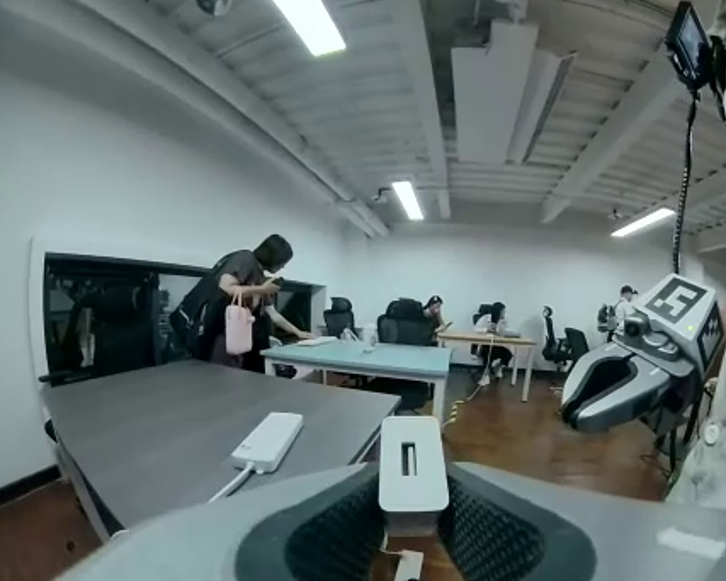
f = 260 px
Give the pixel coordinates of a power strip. (267,442)
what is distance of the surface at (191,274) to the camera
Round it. 214 centimeters.
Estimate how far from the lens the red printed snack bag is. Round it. I can't answer that: there isn't a red printed snack bag in the photo.
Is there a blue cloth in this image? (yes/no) No.
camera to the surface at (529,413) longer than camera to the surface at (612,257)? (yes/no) No.
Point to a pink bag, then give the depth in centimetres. (245,311), 138 centimeters
